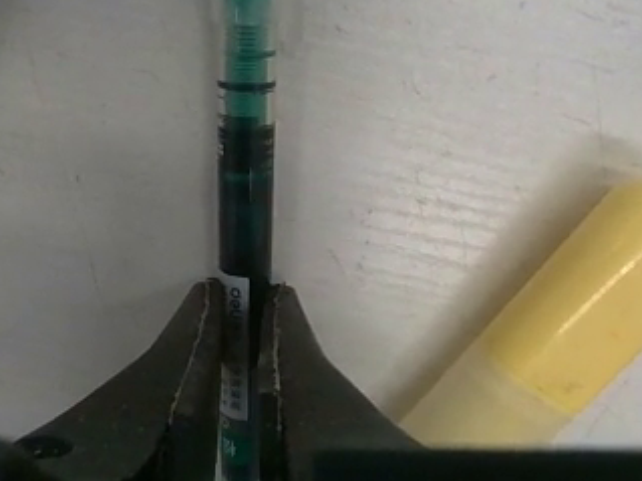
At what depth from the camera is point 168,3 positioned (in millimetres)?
130

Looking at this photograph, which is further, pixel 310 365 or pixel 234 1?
pixel 234 1

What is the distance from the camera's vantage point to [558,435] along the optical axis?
167 mm

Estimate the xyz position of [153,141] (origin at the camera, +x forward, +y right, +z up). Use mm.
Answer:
(138, -30, 18)

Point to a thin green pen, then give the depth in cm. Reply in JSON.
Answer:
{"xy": [242, 157], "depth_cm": 13.3}

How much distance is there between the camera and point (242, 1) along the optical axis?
0.409 ft

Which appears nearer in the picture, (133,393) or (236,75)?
(133,393)

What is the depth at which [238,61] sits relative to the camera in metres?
0.128

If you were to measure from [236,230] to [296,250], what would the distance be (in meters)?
0.015

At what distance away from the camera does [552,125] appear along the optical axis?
0.142 m

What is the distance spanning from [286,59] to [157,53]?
0.022 metres

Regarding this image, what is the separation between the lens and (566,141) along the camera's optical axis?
0.471 ft

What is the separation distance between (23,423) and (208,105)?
76mm

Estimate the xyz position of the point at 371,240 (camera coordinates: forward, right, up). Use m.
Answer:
(0.148, 0.009, 0.000)

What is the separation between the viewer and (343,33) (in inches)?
5.28

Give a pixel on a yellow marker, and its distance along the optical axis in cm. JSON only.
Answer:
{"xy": [572, 318], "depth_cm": 13.7}

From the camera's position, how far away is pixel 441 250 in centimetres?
15.0

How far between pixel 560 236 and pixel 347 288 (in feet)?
0.135

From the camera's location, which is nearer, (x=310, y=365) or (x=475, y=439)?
(x=310, y=365)
